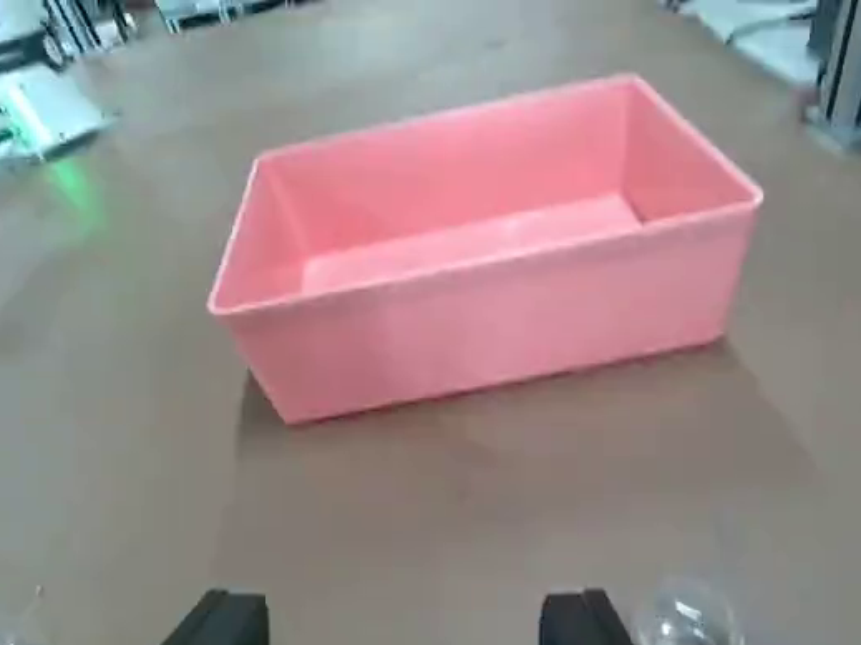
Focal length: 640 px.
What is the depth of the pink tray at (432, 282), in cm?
36.3
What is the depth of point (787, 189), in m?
0.548
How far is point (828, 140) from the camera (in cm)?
59.8
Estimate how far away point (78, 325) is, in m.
0.584
